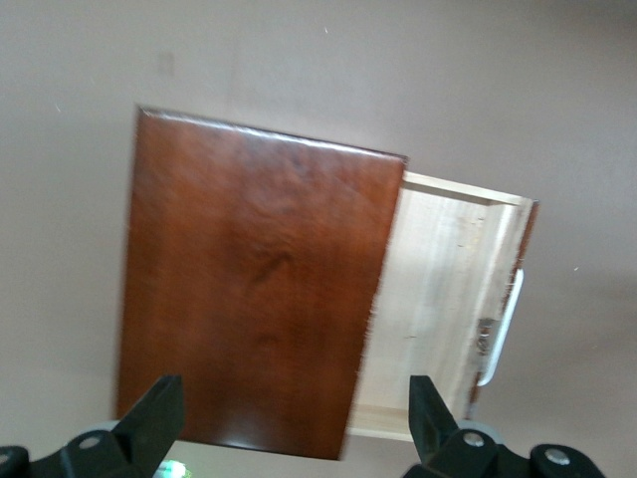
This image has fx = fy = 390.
The open drawer @ column 448, row 299 has a depth from the camera of 0.495 m.
Of the two, the surface at column 161, row 388 and the surface at column 585, row 23, the one nearest the camera is the surface at column 161, row 388.
Between the open drawer @ column 448, row 299 and the surface at column 516, row 37, the distance is 0.383 m.
In this image, the depth of the surface at column 588, row 450 is roughly 0.686 m.
The straight-line distance between the surface at column 125, row 362 and the surface at column 585, row 23 is 0.736 m.
